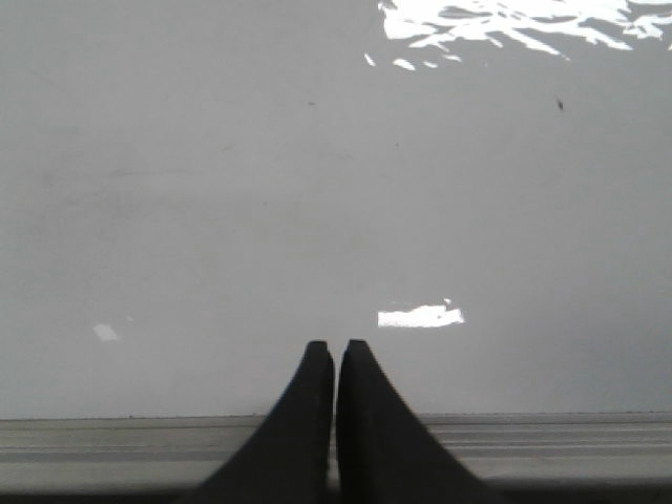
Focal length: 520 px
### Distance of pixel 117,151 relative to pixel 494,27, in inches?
5.3

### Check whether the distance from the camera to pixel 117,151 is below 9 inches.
yes

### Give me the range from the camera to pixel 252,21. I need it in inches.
7.1

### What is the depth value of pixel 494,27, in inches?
7.1

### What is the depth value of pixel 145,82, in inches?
7.0

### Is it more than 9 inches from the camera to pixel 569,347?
no

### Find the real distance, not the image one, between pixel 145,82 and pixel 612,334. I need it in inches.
6.8

